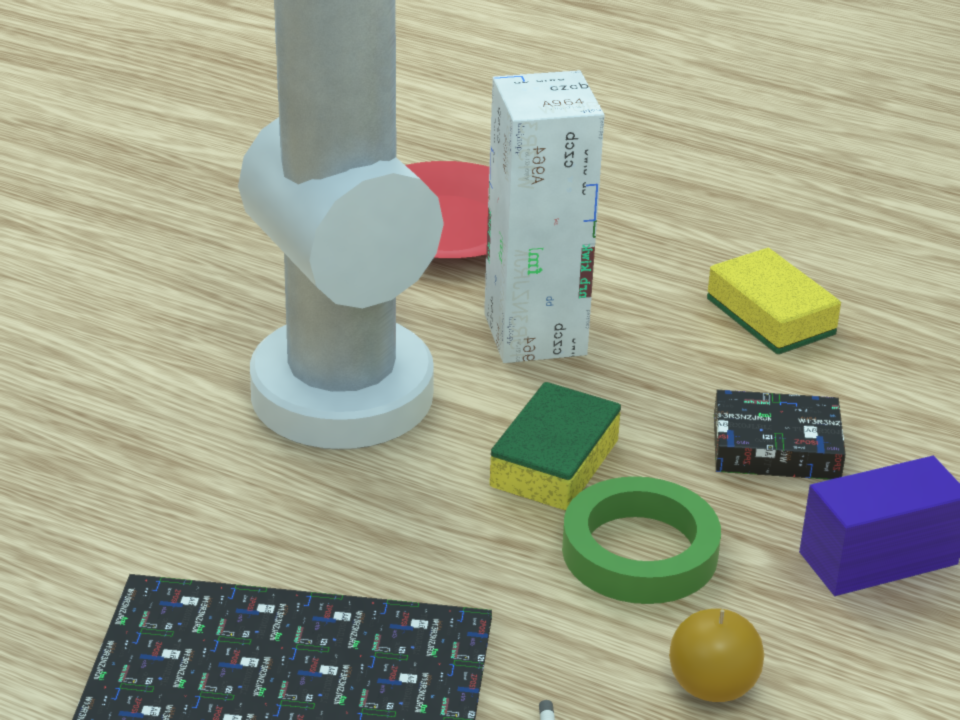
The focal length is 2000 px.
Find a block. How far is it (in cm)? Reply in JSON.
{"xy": [882, 525], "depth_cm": 134.8}
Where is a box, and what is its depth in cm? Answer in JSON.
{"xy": [542, 214], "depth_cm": 151.6}
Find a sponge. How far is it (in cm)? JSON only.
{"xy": [555, 445], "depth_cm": 144.6}
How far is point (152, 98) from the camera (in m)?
1.94
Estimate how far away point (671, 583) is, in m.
1.35
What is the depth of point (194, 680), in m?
1.27
